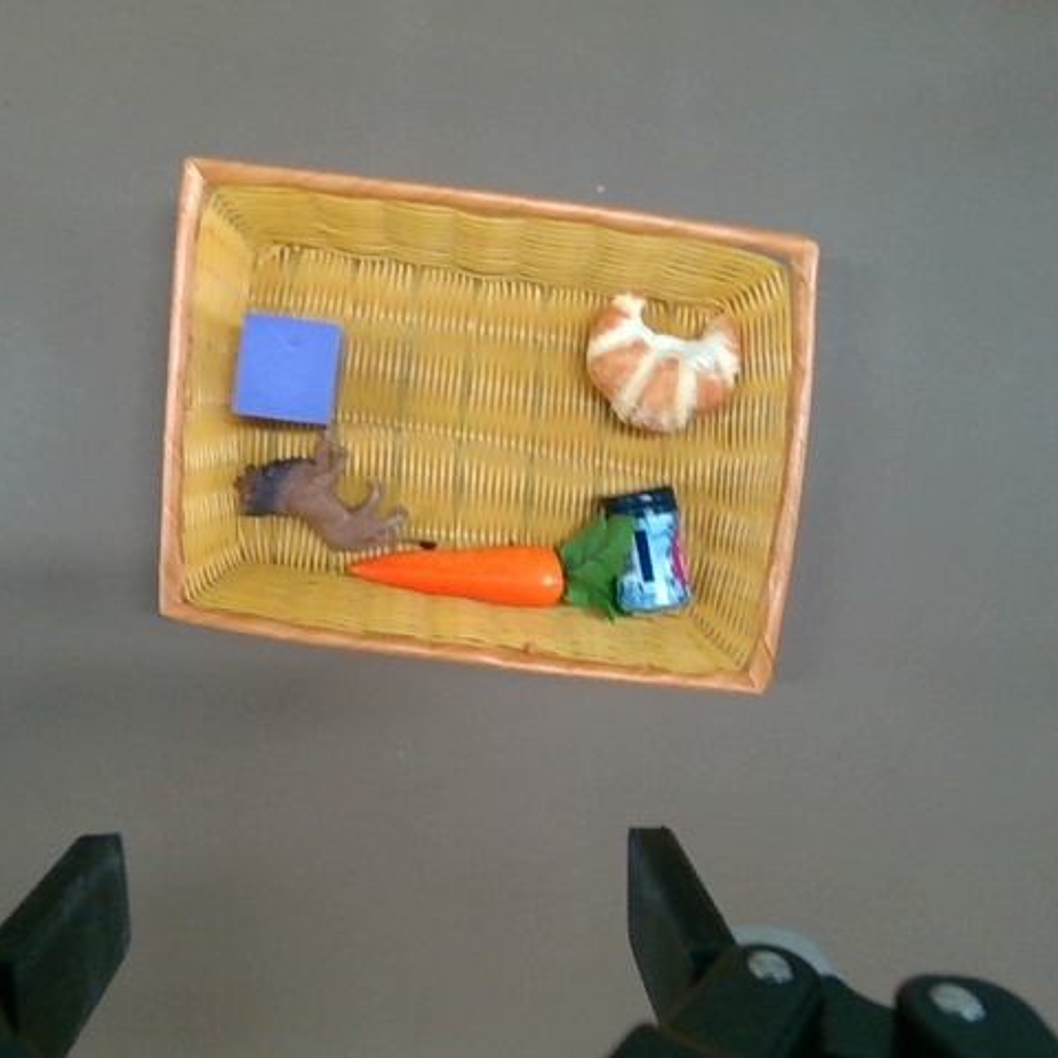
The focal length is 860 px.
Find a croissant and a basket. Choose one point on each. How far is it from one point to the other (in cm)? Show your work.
Croissant: pixel (660, 380), depth: about 53.8 cm
Basket: pixel (463, 296), depth: about 58.3 cm
Difference in the image plane: about 13.9 cm
Depth difference = 58.3 - 53.8 = 4.5 cm
Total distance = sqrt(difference in the image plane^2 + depth difference^2) = sqrt(13.9^2 + 4.5^2) = 14.6 cm
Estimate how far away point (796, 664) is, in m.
0.601
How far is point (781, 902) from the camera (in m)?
0.611
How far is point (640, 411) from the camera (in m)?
0.548
